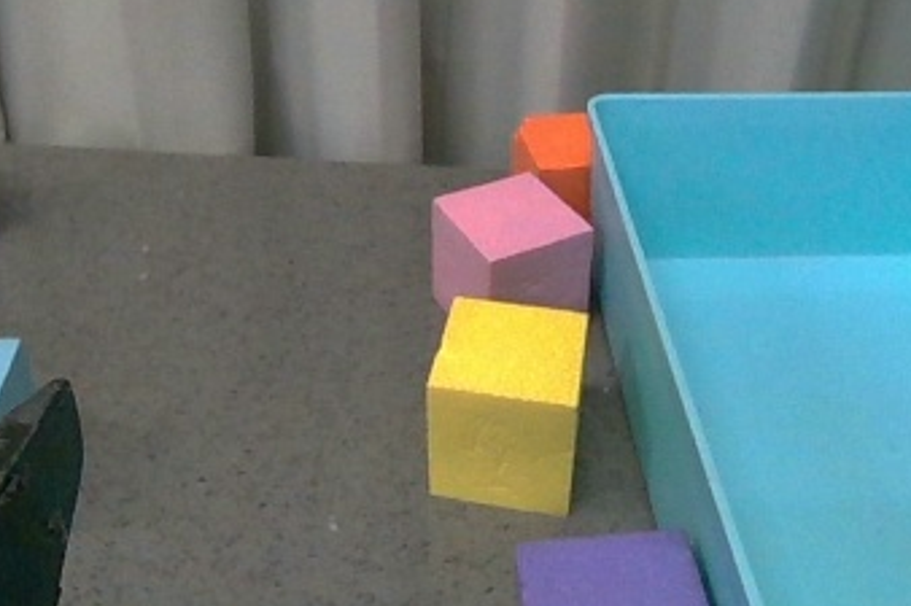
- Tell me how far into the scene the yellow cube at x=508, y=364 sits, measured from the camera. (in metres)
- Roughly 0.429m
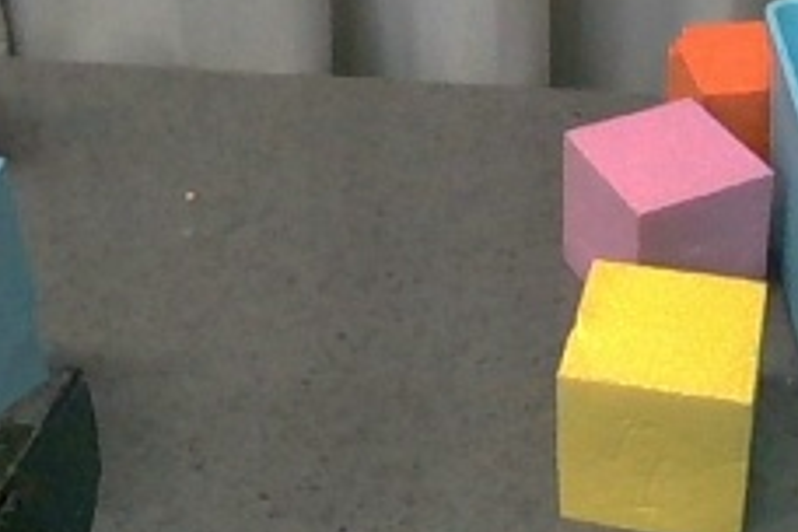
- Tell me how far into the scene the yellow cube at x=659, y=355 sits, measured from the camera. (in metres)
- Roughly 0.426m
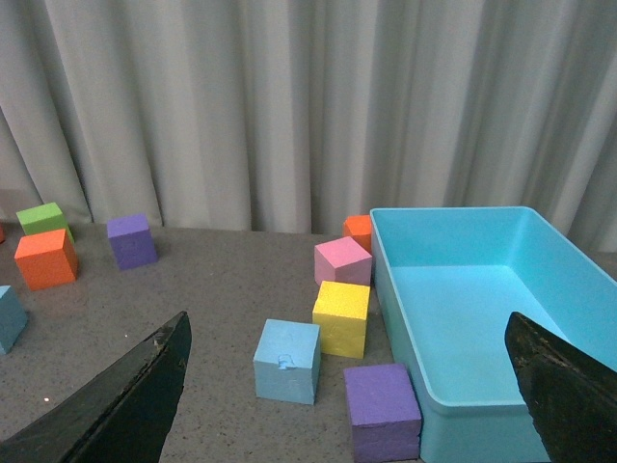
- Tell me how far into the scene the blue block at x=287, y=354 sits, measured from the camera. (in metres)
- Roughly 0.383m
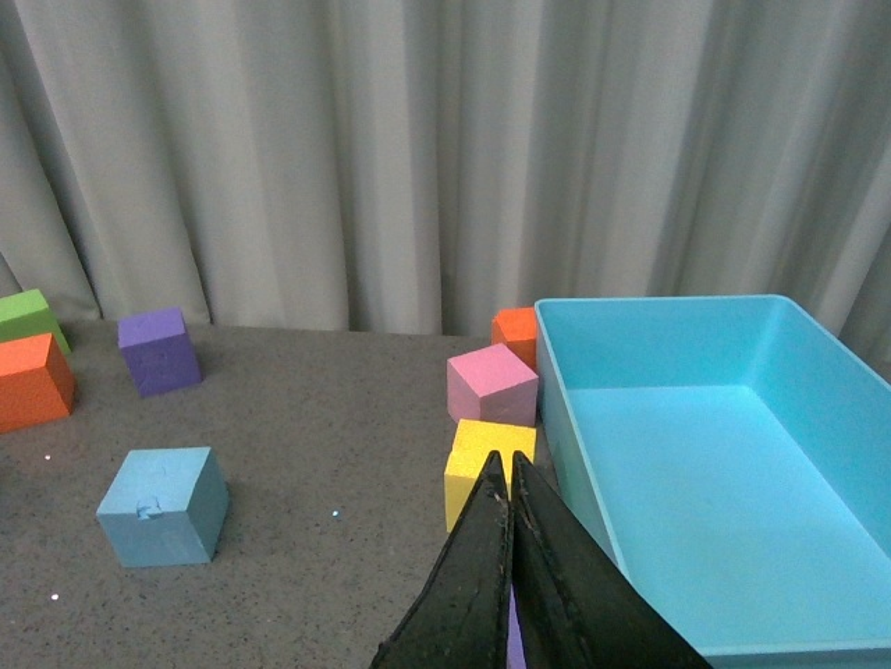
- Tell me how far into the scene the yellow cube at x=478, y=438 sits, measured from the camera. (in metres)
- Roughly 0.404m
